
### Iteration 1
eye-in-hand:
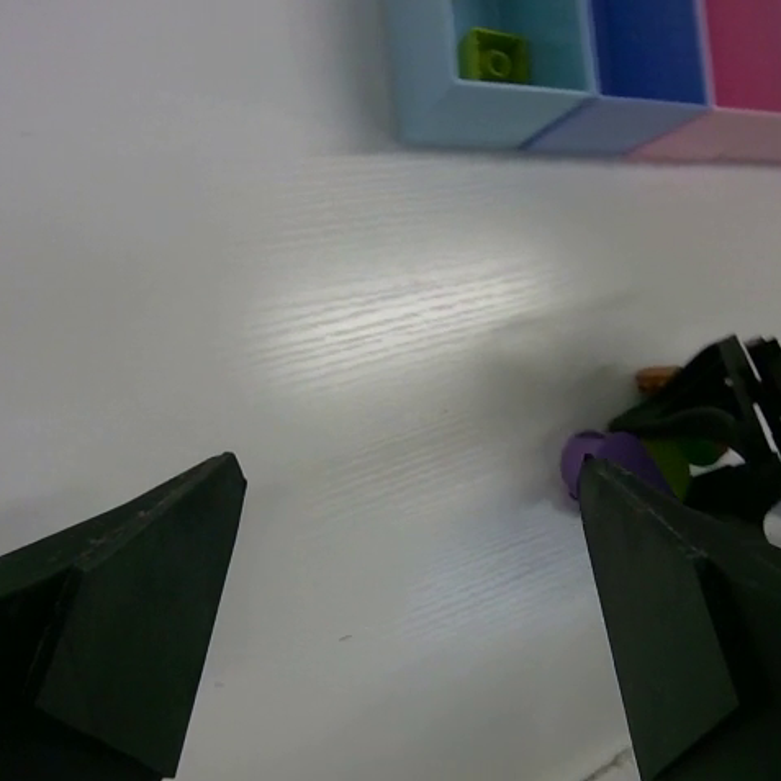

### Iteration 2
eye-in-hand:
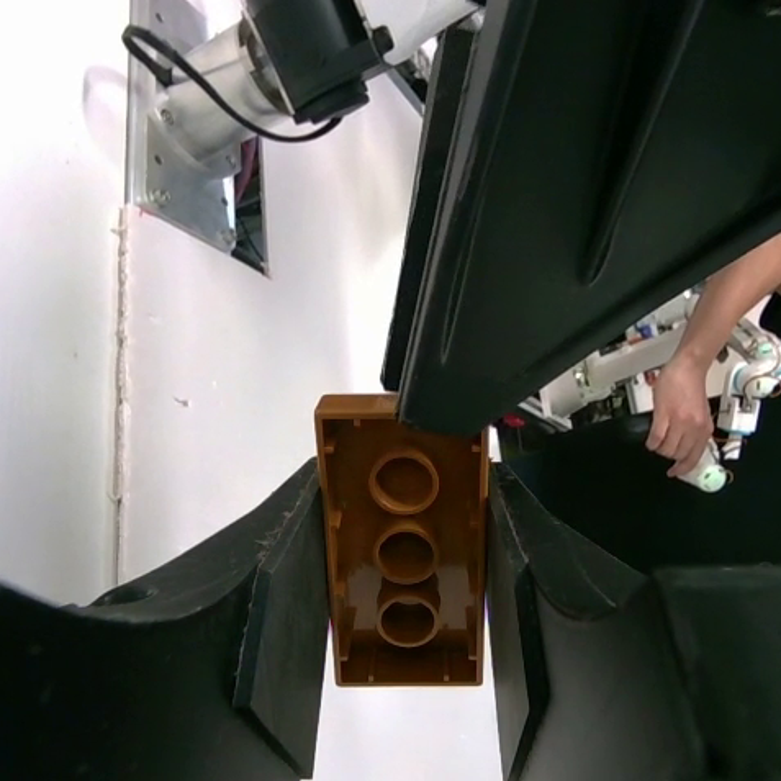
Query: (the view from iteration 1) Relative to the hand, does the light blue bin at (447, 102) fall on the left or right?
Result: Right
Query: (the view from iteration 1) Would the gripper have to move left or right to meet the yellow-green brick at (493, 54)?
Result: Right
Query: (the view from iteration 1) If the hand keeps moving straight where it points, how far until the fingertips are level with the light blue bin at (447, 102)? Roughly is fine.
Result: 204 millimetres
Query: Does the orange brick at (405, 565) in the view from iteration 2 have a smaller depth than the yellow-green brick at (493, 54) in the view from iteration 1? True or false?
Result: True
